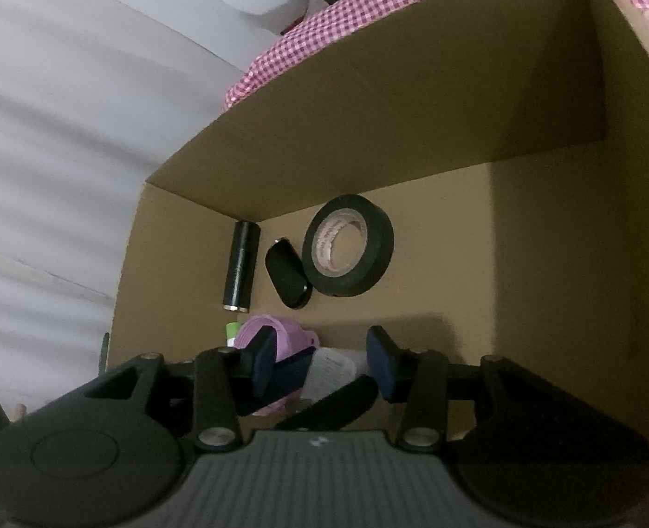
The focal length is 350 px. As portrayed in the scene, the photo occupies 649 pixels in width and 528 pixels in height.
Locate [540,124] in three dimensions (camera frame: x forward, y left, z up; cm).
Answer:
(14.7, -11.4, 7.3)

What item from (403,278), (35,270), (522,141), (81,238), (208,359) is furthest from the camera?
(81,238)

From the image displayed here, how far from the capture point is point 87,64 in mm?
847

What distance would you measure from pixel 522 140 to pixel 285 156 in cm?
14.5

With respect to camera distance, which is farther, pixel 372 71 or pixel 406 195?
pixel 406 195

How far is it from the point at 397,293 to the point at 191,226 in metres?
0.184

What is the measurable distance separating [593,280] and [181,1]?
1.416 metres

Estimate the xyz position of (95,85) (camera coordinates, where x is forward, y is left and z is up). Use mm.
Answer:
(892, 788, 614)

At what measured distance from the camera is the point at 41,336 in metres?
0.843

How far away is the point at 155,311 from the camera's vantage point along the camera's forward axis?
258 millimetres

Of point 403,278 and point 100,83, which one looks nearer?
point 403,278

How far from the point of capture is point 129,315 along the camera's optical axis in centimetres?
24.0

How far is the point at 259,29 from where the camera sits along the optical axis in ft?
3.591

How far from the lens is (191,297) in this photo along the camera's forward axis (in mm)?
285

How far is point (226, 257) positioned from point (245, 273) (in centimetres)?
2.6

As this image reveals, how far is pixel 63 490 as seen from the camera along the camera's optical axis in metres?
0.035

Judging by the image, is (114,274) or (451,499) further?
(114,274)

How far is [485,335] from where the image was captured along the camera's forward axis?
16.9 cm

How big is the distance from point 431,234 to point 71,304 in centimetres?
114.2

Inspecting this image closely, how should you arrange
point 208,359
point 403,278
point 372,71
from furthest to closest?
point 403,278 > point 372,71 > point 208,359

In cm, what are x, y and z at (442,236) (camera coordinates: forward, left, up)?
(20.2, -7.1, 1.6)

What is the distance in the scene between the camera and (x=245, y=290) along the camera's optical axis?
1.007 feet

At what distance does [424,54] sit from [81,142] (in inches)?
47.63
